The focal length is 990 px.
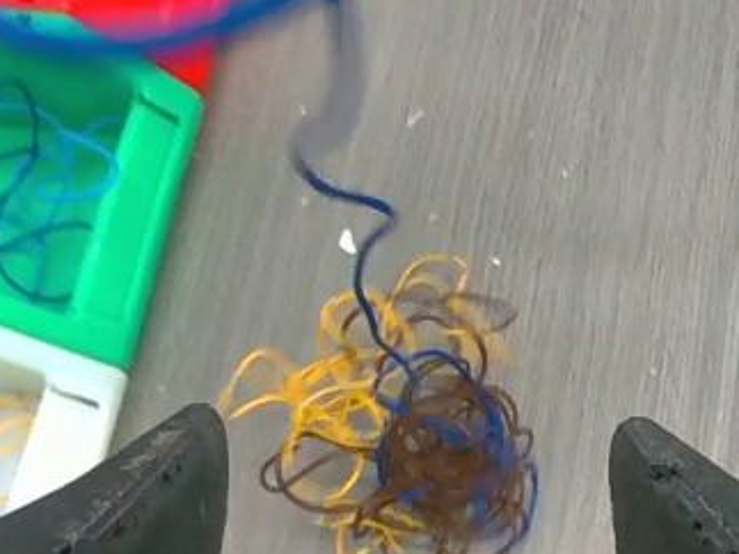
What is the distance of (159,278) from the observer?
0.427 m

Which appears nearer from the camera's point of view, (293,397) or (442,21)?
(293,397)

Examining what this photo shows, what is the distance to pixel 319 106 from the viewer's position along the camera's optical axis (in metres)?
0.448

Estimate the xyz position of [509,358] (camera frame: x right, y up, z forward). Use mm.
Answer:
(56, -33, 395)

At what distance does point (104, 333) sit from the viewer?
37.8 cm

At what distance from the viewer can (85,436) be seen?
36.9 cm

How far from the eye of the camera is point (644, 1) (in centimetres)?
44.7

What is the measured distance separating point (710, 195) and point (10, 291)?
299 millimetres

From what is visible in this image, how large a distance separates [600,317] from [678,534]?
30.0 centimetres

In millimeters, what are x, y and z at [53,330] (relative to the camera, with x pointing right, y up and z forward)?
(-114, -20, 365)

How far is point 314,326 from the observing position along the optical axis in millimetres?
411

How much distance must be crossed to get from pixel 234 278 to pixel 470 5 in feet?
0.545

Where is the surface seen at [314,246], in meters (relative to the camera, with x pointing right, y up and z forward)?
(-0.023, 0.013, 0.424)

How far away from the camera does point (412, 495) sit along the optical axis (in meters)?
0.377

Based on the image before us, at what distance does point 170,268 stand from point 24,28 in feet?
0.362

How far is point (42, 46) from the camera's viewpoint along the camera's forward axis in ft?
1.273

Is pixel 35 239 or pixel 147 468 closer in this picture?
pixel 147 468

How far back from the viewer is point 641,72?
433mm

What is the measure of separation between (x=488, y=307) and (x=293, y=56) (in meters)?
0.152

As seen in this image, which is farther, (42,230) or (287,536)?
(42,230)

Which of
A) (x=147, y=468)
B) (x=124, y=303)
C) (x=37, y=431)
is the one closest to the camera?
(x=147, y=468)

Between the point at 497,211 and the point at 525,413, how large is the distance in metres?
0.088

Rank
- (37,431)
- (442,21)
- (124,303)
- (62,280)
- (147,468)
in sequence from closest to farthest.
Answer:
1. (147,468)
2. (37,431)
3. (124,303)
4. (62,280)
5. (442,21)
